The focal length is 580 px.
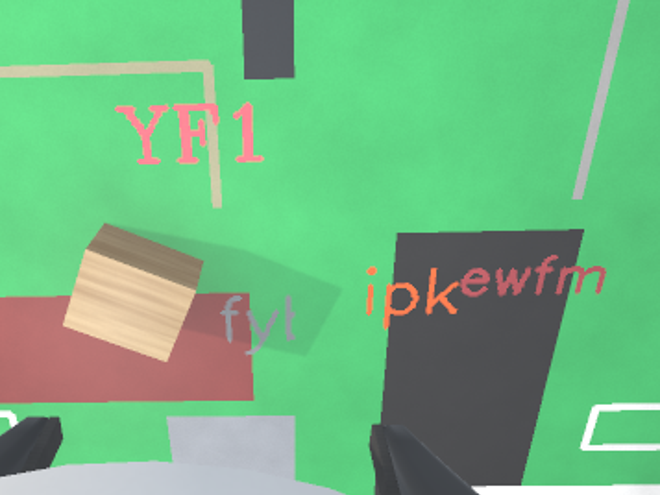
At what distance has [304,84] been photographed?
21.4cm

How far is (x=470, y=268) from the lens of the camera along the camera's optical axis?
248 mm

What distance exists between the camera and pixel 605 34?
0.717 feet

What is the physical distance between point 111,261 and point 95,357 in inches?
2.71

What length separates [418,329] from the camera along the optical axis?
257 millimetres

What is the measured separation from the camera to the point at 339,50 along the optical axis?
211mm

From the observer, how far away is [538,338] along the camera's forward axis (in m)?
0.264

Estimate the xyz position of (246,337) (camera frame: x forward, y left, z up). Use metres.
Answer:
(0.251, 0.037, -0.040)

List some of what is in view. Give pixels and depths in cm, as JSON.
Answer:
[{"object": "block", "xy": [132, 292], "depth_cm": 20.8}]

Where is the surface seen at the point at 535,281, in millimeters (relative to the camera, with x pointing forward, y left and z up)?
(253, -83, -16)

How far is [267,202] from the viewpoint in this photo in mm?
229

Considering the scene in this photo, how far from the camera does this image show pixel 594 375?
274 mm
